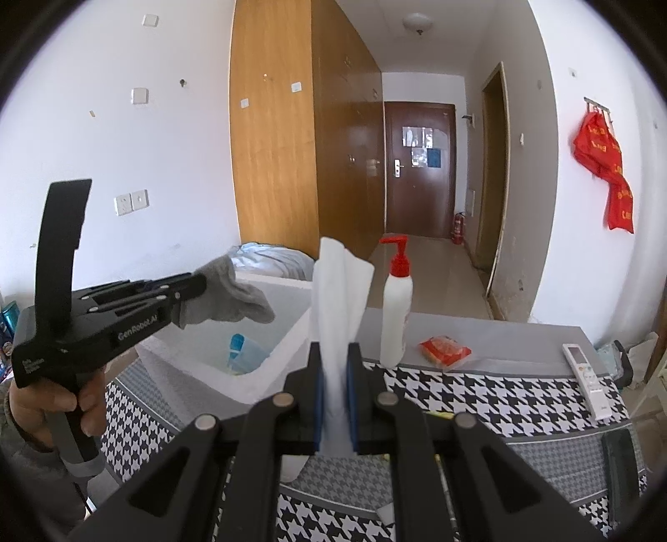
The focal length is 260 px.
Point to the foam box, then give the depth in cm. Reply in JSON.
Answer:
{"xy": [288, 346], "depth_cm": 19.3}

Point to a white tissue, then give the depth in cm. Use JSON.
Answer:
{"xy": [338, 284], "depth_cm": 12.3}

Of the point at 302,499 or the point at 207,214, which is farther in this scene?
the point at 207,214

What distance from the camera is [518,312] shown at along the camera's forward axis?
1265mm

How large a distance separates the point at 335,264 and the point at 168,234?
4.232 ft

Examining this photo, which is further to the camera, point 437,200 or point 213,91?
point 437,200

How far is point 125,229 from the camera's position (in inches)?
32.97

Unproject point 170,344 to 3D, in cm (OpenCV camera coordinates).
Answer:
(-18.0, 6.6, 23.4)

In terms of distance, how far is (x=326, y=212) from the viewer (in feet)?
4.979

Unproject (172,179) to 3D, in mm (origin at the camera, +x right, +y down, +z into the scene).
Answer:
(-818, -531, 1032)

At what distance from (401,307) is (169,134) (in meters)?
1.344

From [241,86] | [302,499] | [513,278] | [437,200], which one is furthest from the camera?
[437,200]

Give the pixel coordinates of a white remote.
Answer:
(586,375)

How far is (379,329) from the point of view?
0.470 m

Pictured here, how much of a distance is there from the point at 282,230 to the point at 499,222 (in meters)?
2.150

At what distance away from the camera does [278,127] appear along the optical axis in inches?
48.45

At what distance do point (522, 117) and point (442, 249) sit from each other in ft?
7.097

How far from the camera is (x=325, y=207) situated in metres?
1.492

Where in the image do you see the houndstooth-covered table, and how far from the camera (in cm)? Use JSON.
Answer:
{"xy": [480, 396], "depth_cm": 30.0}

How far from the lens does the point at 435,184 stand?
3.269 meters

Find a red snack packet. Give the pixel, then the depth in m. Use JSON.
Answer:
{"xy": [445, 350], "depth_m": 0.367}

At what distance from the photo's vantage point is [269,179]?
1.397 m

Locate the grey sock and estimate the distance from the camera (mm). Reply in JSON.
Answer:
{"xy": [234, 298], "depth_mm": 210}
